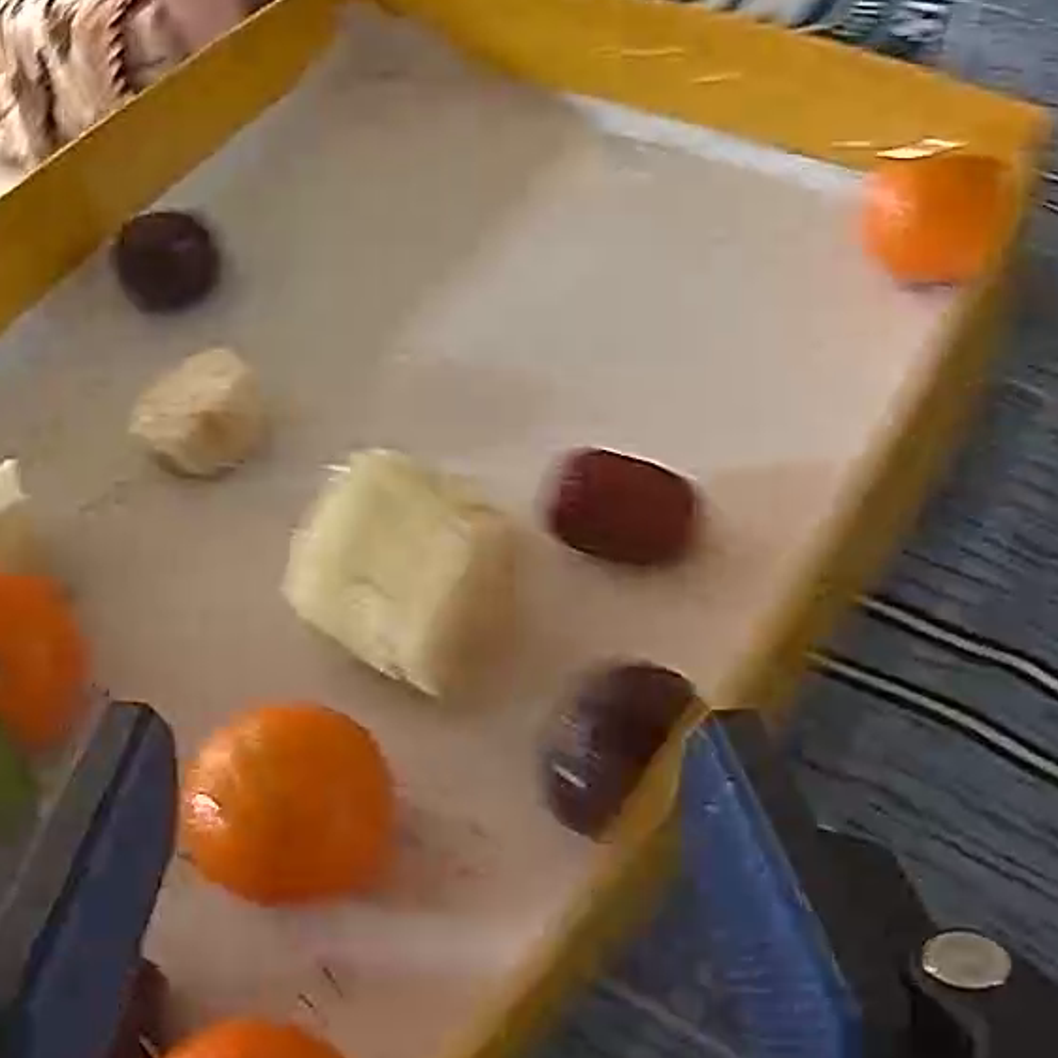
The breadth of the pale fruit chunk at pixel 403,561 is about 40 mm.
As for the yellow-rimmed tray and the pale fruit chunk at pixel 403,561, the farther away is the yellow-rimmed tray.
